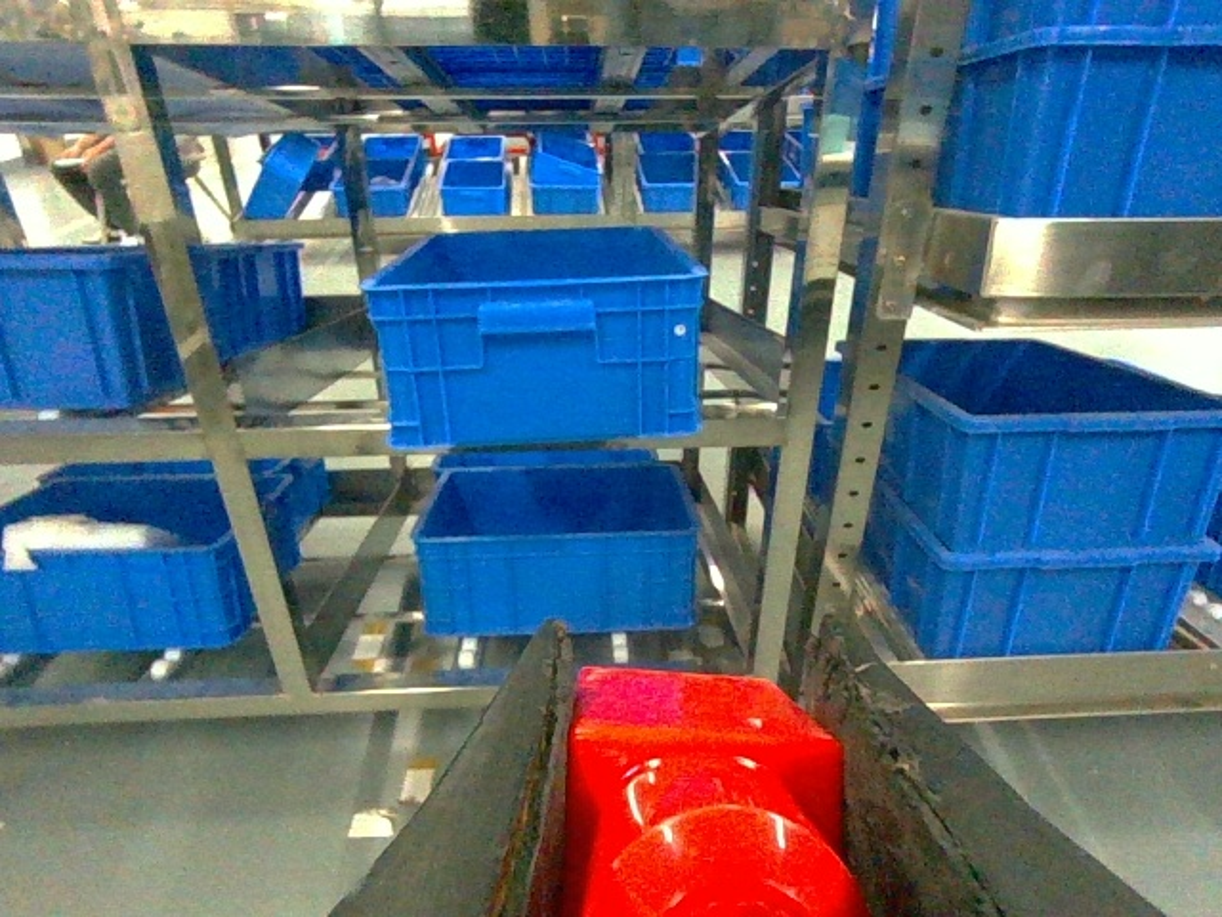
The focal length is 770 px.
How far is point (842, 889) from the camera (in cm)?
6.8
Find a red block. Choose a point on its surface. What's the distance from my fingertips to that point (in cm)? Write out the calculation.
Where the fingertips would meet: at (690, 651), depth ≈ 10.1 cm
Red block: at (705, 788), depth ≈ 7.8 cm
Ahead = object depth - fingertip depth = 7.8 - 10.1 = -2.3 cm
Right of the fingertips ≈ 0.0 cm
Down from the fingertips ≈ 0.9 cm
Total distance = √(ahead² + right² + down²) = √((-2.3)² + 0.0² + 0.9²) = 2.5 cm
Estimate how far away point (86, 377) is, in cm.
88.5
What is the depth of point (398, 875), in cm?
6.2
